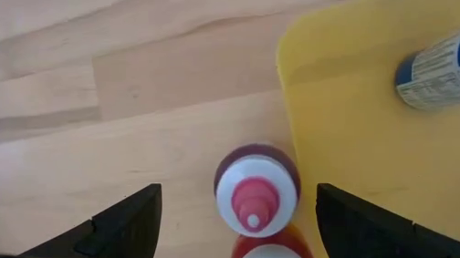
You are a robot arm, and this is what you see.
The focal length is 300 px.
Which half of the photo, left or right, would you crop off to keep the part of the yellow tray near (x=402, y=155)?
Left
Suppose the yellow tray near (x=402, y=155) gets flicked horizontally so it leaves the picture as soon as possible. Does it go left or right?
Right
